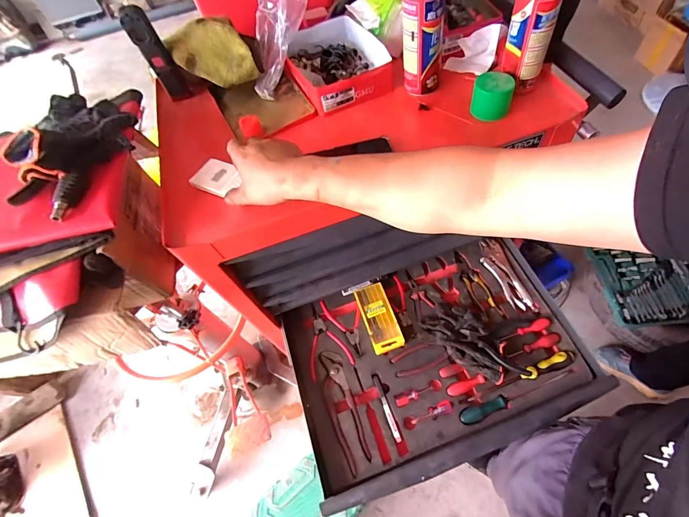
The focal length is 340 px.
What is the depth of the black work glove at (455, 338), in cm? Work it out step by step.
Edges: (420, 318), (503, 376)
Physical span ≈ 21.4 cm
Span in the image = √((503 - 420)² + (376 - 318)²) = 101 px
Depth = focal length × physical span / span in the image = 340 × 21.4 / 101 = 72.0 cm
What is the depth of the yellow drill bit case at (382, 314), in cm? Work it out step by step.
Edges: (366, 285), (391, 350)
Physical span ≈ 15.6 cm
Span in the image = √((391 - 366)² + (350 - 285)²) = 70 px
Depth = focal length × physical span / span in the image = 340 × 15.6 / 70 = 75.8 cm
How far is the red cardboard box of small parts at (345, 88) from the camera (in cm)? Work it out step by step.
Edges: (293, 78), (384, 46)
Physical span ≈ 18.2 cm
Span in the image = √((384 - 293)² + (78 - 46)²) = 96 px
Depth = focal length × physical span / span in the image = 340 × 18.2 / 96 = 64.5 cm
